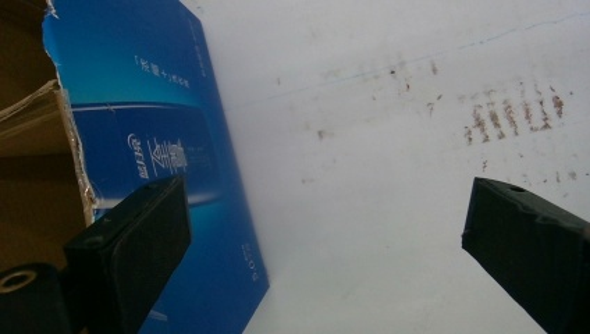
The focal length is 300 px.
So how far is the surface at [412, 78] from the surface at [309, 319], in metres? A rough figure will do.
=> I'd say 0.23 m.
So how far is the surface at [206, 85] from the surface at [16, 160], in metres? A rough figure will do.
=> I'd say 0.13 m.
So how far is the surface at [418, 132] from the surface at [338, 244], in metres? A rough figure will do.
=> I'd say 0.12 m.
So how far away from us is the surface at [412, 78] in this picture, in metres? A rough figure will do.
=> About 0.24 m.
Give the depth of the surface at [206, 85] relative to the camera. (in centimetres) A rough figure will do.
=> Its depth is about 24 cm.
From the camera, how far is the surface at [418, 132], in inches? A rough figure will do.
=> 10 in.
